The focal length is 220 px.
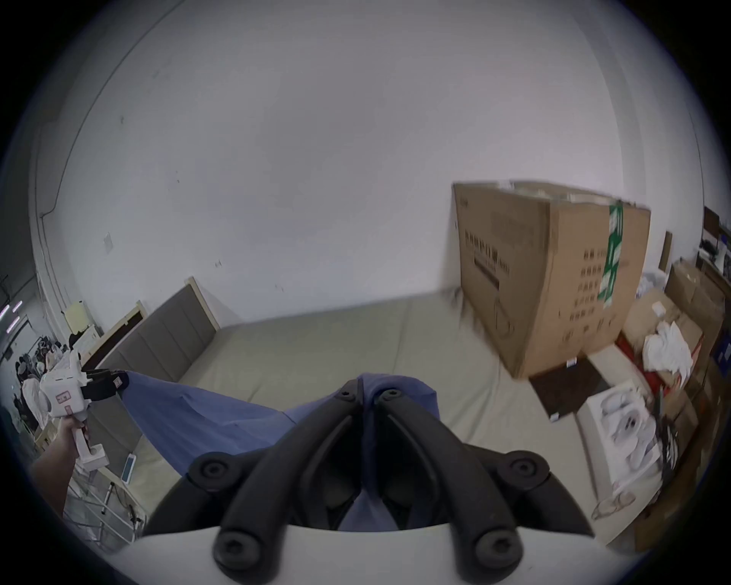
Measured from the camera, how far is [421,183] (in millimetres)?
835

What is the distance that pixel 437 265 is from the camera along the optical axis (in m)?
1.013

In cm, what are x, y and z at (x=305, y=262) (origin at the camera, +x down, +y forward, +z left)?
(-14.7, 103.1, 29.6)

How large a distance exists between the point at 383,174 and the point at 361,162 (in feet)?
0.346

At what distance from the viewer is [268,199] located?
883 millimetres

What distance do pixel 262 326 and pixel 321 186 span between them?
803 millimetres

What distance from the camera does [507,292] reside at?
548 mm

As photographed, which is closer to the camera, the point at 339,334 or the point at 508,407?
the point at 508,407

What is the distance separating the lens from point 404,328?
0.859 m

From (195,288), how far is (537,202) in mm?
1615

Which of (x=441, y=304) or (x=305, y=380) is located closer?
(x=305, y=380)

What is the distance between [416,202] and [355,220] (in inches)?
11.14

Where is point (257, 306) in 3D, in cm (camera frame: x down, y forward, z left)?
(7.7, 116.4, 63.0)

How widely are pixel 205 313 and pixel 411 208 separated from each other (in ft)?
4.422

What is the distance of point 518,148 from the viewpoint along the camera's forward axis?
69.3cm

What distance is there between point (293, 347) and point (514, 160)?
1338 mm

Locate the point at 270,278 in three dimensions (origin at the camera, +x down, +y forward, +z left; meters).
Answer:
(-0.074, 1.078, 0.504)

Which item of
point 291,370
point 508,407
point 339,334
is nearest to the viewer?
point 508,407

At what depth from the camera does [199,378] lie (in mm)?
803

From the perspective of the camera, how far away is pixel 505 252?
52.7 cm

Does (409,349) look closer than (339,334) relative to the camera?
Yes

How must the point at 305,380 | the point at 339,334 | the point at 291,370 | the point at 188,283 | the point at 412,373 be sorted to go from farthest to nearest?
the point at 188,283 > the point at 339,334 > the point at 291,370 > the point at 305,380 > the point at 412,373

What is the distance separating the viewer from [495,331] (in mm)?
657
